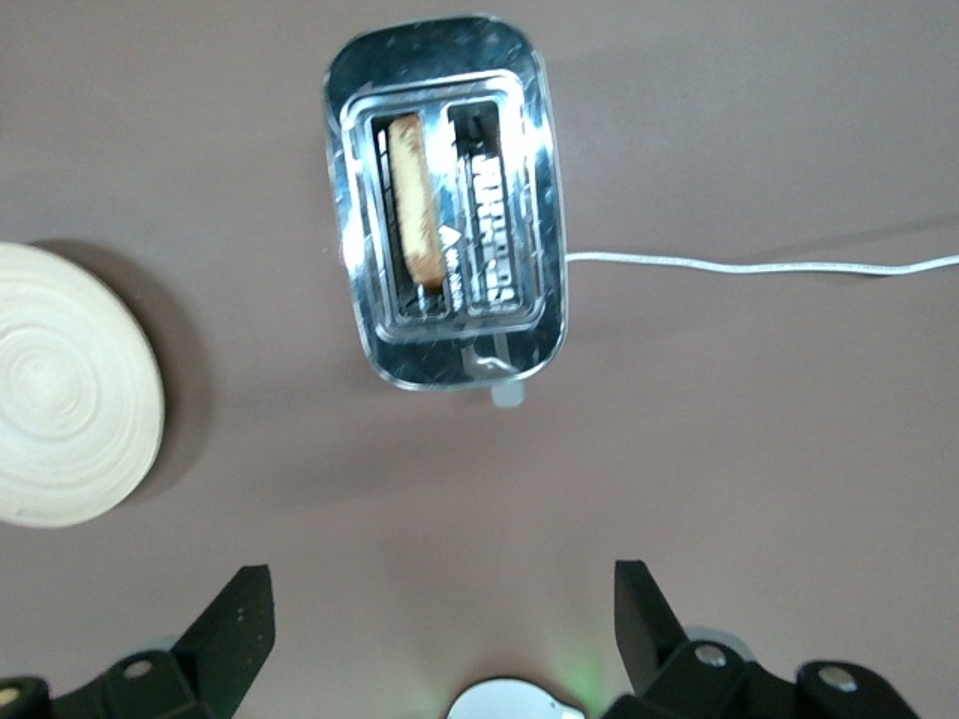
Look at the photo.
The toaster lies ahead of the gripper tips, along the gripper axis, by 0.253 meters.
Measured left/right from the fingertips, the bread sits 0.035 meters left.
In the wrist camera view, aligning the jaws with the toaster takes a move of 0.013 meters left and 0.141 meters up.
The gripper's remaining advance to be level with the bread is 0.253 meters.
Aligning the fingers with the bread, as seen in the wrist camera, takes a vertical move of 0.141 meters up.
